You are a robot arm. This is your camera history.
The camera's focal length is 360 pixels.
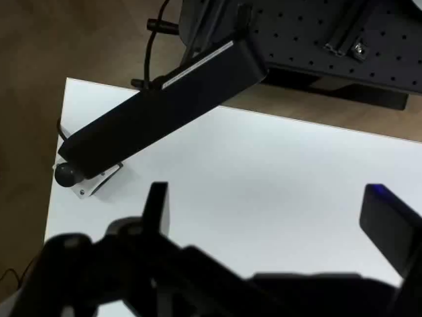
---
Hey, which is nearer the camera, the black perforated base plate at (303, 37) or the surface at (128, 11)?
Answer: black perforated base plate at (303, 37)
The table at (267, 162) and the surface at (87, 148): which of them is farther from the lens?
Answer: table at (267, 162)
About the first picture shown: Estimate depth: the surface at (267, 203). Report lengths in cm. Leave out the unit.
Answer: 61
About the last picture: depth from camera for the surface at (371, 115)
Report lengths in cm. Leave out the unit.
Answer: 129
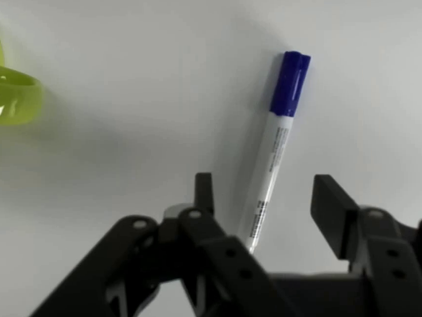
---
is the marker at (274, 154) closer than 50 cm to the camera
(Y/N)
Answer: Y.
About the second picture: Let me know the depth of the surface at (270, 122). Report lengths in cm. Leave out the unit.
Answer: 23
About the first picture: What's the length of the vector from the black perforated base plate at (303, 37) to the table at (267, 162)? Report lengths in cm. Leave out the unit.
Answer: 21
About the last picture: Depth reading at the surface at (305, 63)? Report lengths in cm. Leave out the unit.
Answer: 21
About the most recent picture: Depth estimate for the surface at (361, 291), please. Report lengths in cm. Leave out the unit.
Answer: 9
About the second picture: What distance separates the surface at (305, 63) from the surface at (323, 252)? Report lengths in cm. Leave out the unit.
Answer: 13
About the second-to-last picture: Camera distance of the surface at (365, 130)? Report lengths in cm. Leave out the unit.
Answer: 130
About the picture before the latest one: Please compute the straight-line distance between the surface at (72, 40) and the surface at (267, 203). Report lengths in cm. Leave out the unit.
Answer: 117
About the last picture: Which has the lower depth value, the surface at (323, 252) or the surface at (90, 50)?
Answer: surface at (90, 50)
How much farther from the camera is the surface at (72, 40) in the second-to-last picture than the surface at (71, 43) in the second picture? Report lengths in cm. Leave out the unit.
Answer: 121
